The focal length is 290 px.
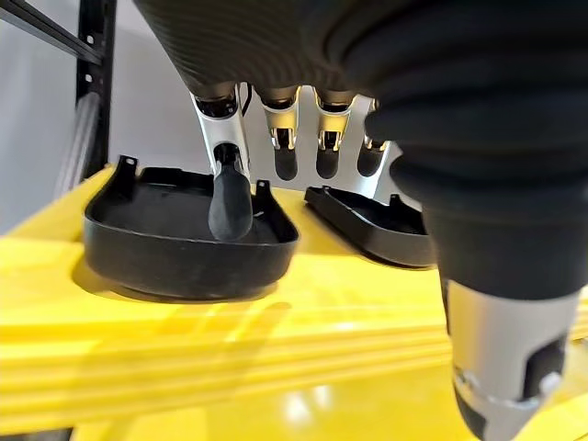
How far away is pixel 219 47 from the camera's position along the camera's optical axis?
7.3cm

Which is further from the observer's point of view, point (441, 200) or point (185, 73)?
point (185, 73)

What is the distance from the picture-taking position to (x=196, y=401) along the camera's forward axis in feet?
0.45

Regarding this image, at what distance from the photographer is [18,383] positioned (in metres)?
0.10

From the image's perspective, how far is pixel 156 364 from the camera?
0.408 ft

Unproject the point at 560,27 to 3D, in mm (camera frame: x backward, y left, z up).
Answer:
(-38, -36, 29)

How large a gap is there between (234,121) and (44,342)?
0.372 feet

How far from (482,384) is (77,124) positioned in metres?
0.71

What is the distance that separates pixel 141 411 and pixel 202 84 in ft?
0.45

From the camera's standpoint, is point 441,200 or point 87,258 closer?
point 441,200

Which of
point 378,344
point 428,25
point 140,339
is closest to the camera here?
point 428,25

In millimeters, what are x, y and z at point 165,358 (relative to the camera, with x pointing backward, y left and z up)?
(-125, 58, -53)

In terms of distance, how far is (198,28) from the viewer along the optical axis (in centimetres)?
6.8

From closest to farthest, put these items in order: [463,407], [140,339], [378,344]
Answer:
[463,407]
[140,339]
[378,344]

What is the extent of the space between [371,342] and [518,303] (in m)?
0.12

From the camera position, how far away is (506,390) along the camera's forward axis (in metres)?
0.07

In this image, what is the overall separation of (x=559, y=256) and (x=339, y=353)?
12.9cm

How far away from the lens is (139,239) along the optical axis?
0.424 feet

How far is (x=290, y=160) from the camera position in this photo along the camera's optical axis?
0.21 metres

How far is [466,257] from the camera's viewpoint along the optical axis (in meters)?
0.06

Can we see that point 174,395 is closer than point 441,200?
No

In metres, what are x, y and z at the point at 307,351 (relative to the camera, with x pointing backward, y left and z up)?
(-0.154, -0.004, -0.061)

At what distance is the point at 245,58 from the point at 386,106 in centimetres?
4.0
